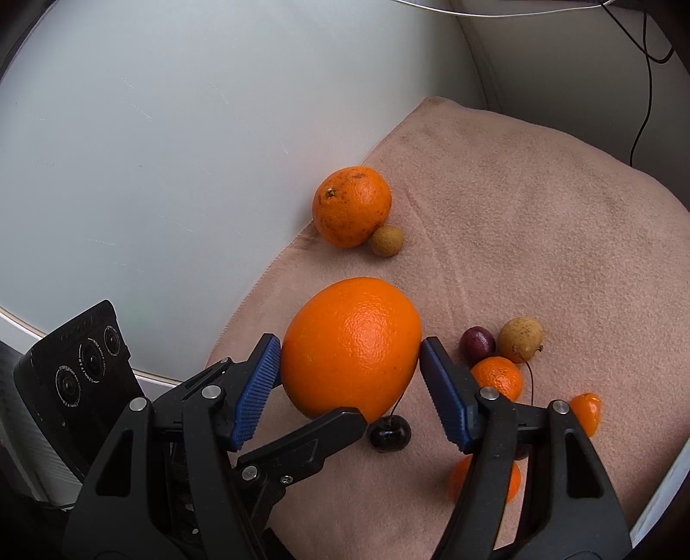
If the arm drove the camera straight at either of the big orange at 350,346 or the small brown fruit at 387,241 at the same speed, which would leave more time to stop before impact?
the small brown fruit
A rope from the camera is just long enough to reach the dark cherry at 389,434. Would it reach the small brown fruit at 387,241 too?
no
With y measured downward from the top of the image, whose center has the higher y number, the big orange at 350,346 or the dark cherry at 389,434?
the dark cherry
